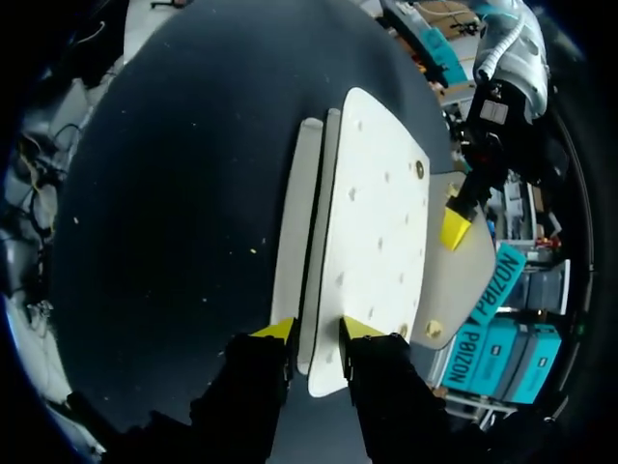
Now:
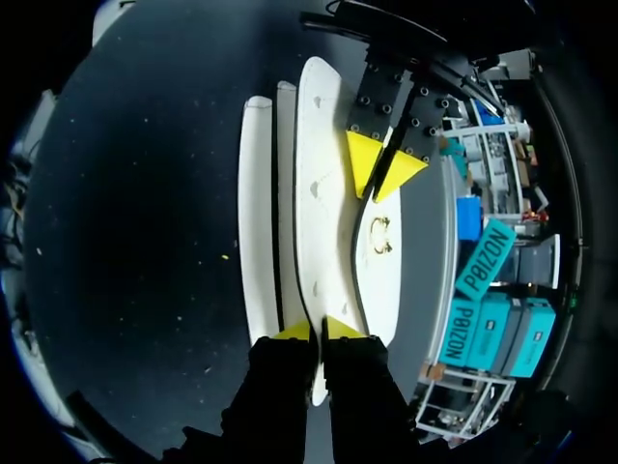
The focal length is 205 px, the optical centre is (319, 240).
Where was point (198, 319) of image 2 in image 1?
[222, 304]
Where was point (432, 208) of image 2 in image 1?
hidden
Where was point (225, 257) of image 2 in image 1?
[253, 251]
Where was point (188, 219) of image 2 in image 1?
[225, 214]
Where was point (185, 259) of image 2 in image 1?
[219, 248]
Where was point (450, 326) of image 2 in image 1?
[456, 349]
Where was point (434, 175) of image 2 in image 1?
hidden
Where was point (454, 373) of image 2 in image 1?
[456, 399]
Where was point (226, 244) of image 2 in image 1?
[258, 239]
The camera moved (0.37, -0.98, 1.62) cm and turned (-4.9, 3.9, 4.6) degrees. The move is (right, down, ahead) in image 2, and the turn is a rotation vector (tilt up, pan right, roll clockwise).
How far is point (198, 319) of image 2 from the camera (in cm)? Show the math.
Same point in image 1: (222, 304)
Lens distortion: too large to triangulate
Depth by eye ≈ 9.7 cm
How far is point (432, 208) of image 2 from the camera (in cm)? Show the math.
Same point in image 1: hidden, so can't triangulate
Depth by eye ≈ 40.0 cm
